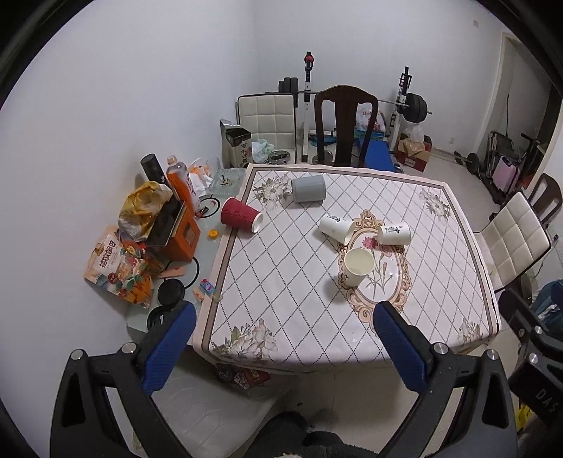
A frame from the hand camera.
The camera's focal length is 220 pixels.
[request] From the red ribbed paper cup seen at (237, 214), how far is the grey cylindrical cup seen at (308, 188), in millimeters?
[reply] The distance is about 234mm.
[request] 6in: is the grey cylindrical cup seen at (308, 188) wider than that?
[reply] No
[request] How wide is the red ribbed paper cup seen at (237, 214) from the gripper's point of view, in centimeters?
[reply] My estimate is 7.3cm.
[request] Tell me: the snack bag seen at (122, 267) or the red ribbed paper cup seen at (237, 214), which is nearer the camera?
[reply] Going with the snack bag.
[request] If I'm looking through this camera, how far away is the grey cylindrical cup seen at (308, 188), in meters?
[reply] Depth: 0.669m.
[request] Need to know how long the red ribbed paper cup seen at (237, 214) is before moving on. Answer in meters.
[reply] My estimate is 0.130m.
